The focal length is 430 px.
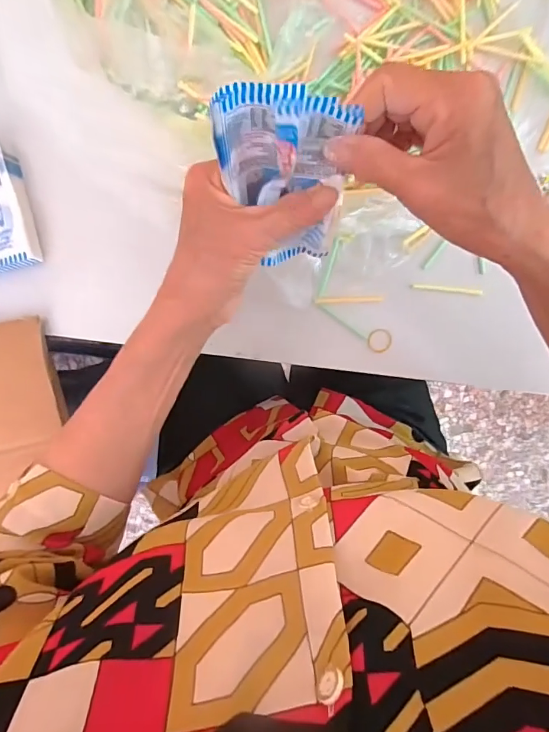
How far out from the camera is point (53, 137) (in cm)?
32.9

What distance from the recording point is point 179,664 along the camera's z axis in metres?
0.190

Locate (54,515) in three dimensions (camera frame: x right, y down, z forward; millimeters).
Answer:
(-139, 94, 272)

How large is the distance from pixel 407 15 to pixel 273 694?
47.0cm

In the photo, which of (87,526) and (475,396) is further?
(475,396)

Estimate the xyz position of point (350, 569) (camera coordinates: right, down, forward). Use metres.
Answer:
(0.040, 0.105, 0.222)

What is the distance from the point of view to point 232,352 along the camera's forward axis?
1.277ft

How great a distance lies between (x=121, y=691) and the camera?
178 millimetres

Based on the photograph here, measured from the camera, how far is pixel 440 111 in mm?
202

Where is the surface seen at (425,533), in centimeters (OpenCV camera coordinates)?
(8.2, 9.0, 23.2)

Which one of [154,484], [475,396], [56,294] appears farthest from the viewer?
[475,396]

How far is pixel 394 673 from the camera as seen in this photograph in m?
0.179

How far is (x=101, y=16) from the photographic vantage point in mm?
338

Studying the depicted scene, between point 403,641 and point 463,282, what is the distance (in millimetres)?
286

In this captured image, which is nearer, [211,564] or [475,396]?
[211,564]

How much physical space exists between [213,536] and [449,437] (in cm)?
94.0

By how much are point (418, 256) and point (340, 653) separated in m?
0.302

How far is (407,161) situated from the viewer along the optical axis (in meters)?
0.220

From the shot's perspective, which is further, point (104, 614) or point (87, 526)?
point (87, 526)

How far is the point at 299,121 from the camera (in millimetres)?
226

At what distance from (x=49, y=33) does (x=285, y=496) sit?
0.343 meters

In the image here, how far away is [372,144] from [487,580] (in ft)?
0.742

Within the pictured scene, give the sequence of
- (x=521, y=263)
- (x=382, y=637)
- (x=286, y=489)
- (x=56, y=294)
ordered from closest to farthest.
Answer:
(x=382, y=637), (x=521, y=263), (x=286, y=489), (x=56, y=294)
